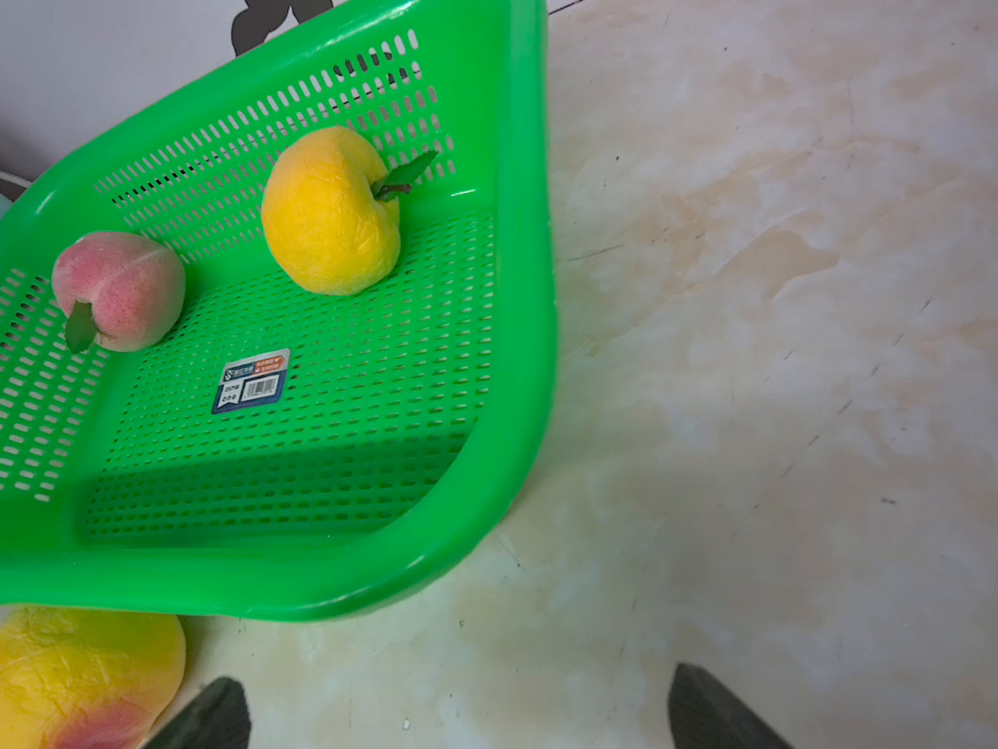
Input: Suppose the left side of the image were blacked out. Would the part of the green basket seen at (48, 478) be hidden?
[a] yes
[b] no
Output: [a]
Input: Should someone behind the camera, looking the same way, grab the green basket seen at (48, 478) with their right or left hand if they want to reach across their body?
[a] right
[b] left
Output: [a]
